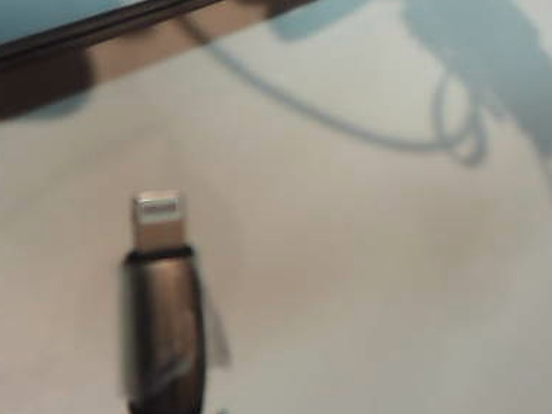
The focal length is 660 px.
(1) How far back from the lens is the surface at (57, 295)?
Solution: I'd say 6.3 in.
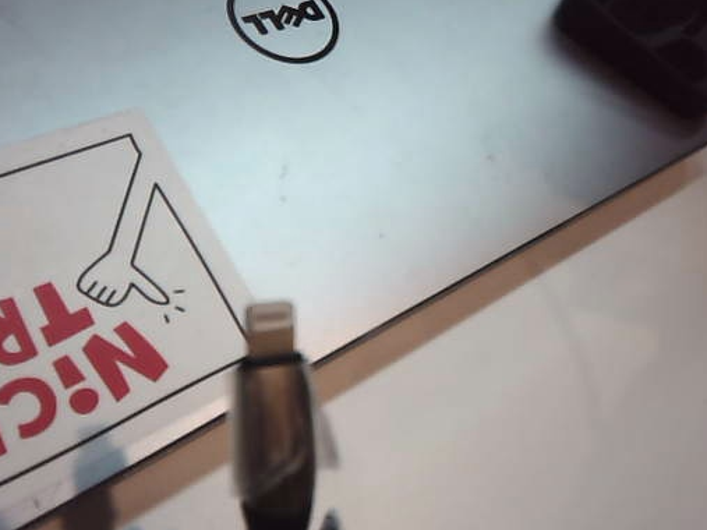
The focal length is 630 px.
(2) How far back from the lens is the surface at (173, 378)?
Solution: I'd say 6.6 in.
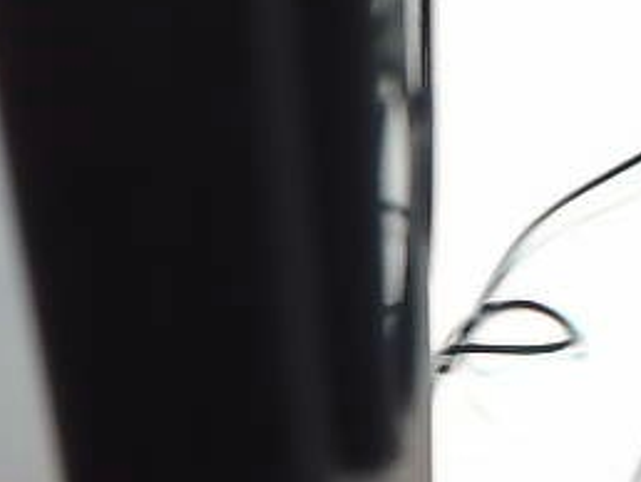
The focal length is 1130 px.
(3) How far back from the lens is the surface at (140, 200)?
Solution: I'd say 2.1 in.
